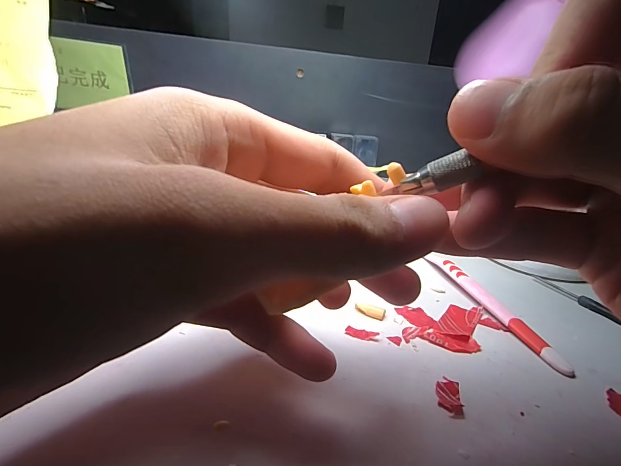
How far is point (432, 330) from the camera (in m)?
0.181
